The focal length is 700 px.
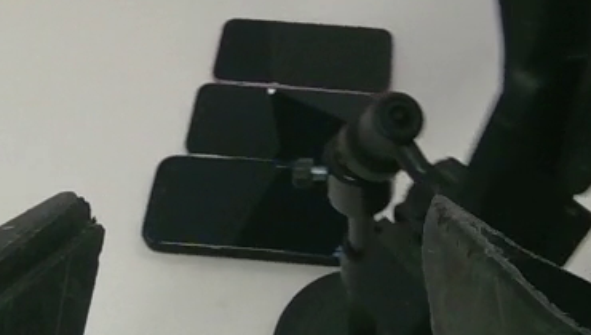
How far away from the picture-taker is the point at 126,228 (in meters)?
0.501

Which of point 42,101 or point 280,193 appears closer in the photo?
point 280,193

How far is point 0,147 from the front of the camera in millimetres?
543

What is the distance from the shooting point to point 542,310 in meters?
0.084

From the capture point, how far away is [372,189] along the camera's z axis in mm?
244

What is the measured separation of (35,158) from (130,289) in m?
0.141

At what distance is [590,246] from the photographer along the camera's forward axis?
0.484m

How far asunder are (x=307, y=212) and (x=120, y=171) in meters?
0.149

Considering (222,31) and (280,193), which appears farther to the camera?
(222,31)

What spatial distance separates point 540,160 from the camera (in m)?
0.171

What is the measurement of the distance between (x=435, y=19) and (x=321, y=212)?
218 millimetres

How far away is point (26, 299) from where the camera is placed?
109 millimetres

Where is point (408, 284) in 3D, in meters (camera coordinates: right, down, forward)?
(0.028, 0.029, 0.176)

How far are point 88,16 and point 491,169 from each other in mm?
528

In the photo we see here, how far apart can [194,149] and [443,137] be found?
0.626 feet

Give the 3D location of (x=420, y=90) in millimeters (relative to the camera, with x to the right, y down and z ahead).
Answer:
(100, -63, 560)

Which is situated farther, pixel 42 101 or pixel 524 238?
pixel 42 101

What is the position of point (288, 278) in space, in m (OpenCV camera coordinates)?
(-0.006, 0.075, 0.478)

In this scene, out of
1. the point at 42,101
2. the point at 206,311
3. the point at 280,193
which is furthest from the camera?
the point at 42,101

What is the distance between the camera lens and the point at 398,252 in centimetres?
17.7

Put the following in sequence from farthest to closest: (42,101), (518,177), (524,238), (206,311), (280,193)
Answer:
(42,101) → (280,193) → (206,311) → (524,238) → (518,177)

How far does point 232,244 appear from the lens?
19.01 inches

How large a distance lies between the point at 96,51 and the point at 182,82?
0.087 meters
